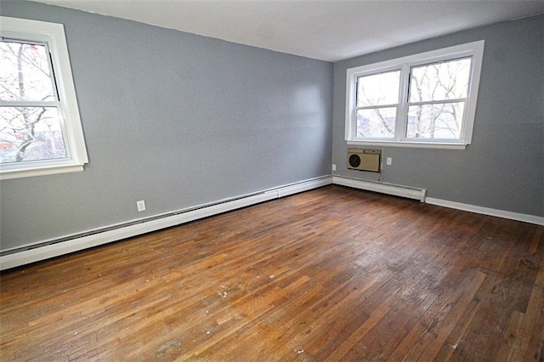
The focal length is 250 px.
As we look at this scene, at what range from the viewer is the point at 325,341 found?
144cm

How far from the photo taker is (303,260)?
2289mm

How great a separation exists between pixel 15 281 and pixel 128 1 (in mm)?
2588

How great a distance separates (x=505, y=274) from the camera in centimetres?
200

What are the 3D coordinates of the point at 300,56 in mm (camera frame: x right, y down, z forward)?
(475, -2079, 4133)

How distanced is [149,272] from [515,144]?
4.24 m

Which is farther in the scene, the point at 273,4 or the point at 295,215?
the point at 295,215

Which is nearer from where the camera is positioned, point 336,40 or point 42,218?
point 42,218

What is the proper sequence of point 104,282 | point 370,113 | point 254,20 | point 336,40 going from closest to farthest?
1. point 104,282
2. point 254,20
3. point 336,40
4. point 370,113

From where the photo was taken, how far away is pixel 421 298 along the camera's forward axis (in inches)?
69.4

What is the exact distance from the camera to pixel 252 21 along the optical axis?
2656mm

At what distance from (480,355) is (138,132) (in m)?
3.32

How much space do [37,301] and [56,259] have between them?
2.17 ft

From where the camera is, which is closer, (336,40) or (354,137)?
(336,40)

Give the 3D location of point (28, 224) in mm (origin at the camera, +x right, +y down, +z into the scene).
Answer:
(-2275, 409, 2312)

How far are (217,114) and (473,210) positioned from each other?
3693 millimetres

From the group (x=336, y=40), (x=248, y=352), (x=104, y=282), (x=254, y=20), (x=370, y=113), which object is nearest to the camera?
(x=248, y=352)

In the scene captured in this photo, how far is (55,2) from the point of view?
7.11ft

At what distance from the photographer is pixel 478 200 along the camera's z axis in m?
3.30

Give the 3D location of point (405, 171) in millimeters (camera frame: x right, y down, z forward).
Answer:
(2141, -157, 3984)

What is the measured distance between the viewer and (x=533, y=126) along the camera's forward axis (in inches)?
111

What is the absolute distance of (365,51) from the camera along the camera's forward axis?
13.0 feet

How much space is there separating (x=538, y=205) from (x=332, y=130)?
10.1ft
